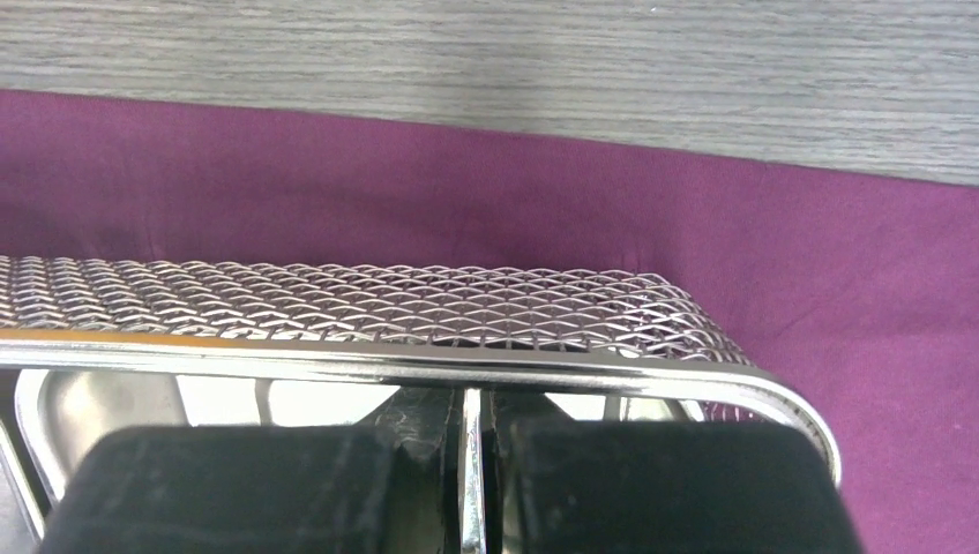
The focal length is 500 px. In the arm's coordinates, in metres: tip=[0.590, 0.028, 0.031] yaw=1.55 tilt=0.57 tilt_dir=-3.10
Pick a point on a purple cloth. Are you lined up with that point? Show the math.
Purple cloth: pixel (824, 259)
Spot straight below the gripper: (474, 330)
Offset right in the image ≈ 0.102 m
Offset up in the image ≈ 0.025 m
Image right, in the arm's axes = (cos(yaw), sin(yaw)) = (cos(1.55), sin(1.55)) = (0.021, 1.000)
Image up, in the arm's axes = (-sin(yaw), cos(yaw)) = (-1.000, 0.021)
Move = offset right * image right + offset up * image up = 0.102 * (0.021, 1.000) + 0.025 * (-1.000, 0.021) = (-0.023, 0.103) m
New position = tip + move = (0.590, 0.028) + (-0.023, 0.103) = (0.567, 0.131) m
Distance to move = sqrt((-0.023)^2 + 0.103^2) = 0.106 m
Lined up (within 0.02 m)? 0.106 >= 0.02, so no
